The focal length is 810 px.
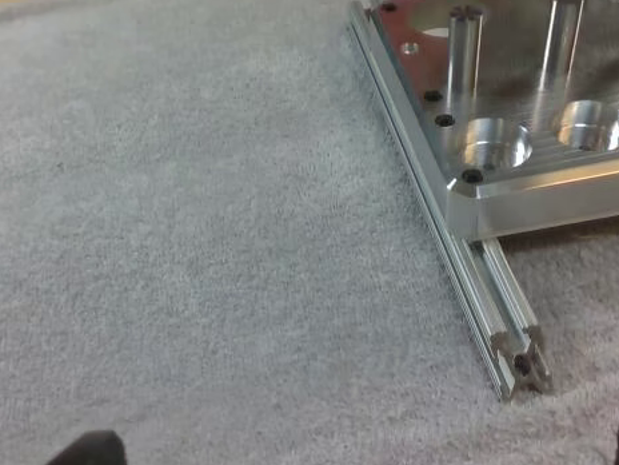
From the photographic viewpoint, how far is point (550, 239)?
437 mm

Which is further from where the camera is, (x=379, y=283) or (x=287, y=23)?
(x=287, y=23)

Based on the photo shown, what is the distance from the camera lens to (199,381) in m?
0.391

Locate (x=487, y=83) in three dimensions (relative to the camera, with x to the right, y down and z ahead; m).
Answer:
(0.098, -0.082, 0.445)

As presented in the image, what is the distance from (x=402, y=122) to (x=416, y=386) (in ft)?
0.521

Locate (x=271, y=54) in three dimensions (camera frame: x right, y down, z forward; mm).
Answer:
(-27, -127, 582)

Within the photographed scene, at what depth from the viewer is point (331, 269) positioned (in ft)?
1.426

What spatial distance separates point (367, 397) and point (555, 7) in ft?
0.728

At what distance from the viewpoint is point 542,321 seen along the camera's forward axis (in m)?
0.400

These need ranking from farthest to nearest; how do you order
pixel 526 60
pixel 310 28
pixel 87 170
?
1. pixel 310 28
2. pixel 87 170
3. pixel 526 60

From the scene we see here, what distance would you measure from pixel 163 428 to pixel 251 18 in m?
0.351

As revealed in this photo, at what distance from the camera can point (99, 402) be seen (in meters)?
0.388

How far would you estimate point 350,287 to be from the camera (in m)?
0.424

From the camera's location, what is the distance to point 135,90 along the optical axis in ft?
1.848

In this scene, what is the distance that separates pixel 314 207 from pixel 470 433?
165mm

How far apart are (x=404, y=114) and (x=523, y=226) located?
0.314ft

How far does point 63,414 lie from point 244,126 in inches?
8.69

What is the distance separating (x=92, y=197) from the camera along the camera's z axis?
48.9 centimetres

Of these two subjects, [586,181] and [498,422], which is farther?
[586,181]

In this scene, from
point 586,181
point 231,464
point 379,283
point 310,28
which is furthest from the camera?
point 310,28

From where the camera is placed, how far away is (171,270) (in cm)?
44.4

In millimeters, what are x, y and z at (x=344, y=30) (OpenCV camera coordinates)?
(26, -149, 597)

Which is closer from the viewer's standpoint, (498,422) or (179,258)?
(498,422)
